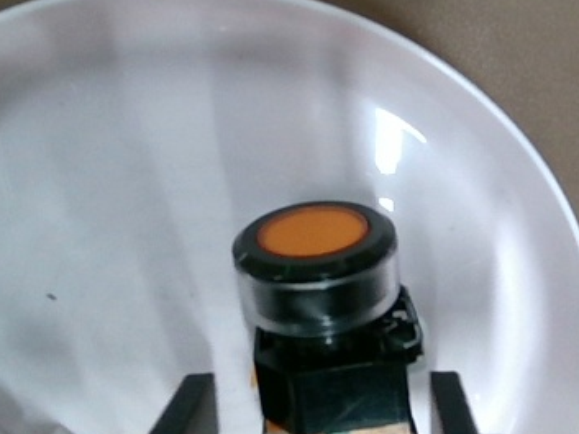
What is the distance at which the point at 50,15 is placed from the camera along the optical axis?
0.122 meters

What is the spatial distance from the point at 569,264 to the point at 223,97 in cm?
8.6

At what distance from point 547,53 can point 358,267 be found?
0.066 metres

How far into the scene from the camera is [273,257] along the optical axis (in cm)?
13.1

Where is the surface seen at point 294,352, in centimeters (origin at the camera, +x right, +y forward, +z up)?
(0.1, 13.6, -2.8)

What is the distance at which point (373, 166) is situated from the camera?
143mm

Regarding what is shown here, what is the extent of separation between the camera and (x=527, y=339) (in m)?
0.155

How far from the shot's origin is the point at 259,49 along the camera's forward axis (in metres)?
0.132

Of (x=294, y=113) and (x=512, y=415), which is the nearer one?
(x=294, y=113)

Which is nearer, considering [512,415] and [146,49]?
[146,49]

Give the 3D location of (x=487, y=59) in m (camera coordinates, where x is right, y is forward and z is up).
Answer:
(0.045, 0.138, 0.036)

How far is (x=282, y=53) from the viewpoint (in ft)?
0.431

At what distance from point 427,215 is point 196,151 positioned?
0.179 ft

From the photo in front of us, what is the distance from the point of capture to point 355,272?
0.407ft

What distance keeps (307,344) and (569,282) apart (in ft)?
0.205

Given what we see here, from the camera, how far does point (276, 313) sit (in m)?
0.130

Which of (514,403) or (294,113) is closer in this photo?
(294,113)

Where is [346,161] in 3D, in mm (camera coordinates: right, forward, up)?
(13, 143, 13)

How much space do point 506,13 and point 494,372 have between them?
8.9 centimetres

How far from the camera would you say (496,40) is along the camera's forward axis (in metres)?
0.136
